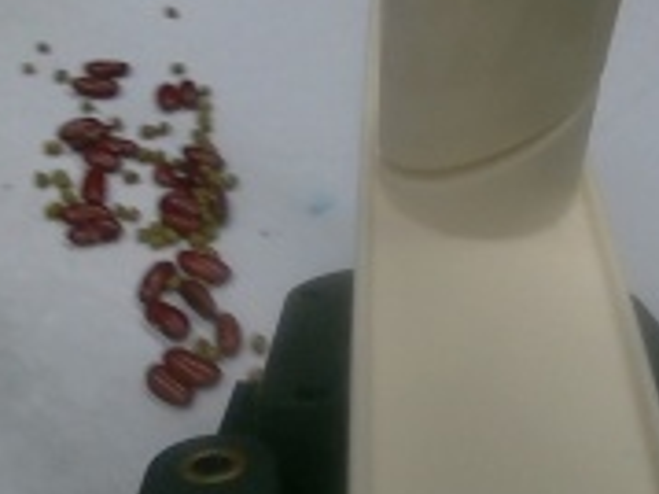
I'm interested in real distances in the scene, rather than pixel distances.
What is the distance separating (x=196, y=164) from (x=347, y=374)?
0.668 ft

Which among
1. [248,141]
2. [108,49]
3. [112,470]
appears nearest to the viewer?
[112,470]

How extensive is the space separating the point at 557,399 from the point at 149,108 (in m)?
0.251

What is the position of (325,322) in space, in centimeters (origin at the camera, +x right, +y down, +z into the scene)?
(0.0, 0.9, 9.5)

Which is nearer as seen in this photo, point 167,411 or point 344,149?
point 167,411

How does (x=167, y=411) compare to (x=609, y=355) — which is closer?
(x=609, y=355)

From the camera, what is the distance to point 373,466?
7.4 cm

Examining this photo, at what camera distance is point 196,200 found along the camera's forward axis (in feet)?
0.872

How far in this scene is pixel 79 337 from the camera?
0.222m

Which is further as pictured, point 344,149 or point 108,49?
point 108,49

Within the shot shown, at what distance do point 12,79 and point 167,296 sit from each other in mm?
128

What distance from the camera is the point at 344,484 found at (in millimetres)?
77

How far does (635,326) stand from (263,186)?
0.659 feet

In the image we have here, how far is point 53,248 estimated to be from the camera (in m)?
0.247

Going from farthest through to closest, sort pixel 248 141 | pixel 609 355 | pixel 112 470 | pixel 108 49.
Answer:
pixel 108 49
pixel 248 141
pixel 112 470
pixel 609 355

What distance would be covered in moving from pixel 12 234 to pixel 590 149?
8.15 inches

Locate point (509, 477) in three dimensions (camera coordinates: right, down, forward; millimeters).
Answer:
(17, 21, 72)

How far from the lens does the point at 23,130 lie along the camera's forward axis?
0.288 m

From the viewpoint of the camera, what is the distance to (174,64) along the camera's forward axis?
0.322 metres

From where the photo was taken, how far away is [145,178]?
274 mm

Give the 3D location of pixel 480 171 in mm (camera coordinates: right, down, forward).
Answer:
(18, -9, 96)

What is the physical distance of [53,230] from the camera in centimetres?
25.2
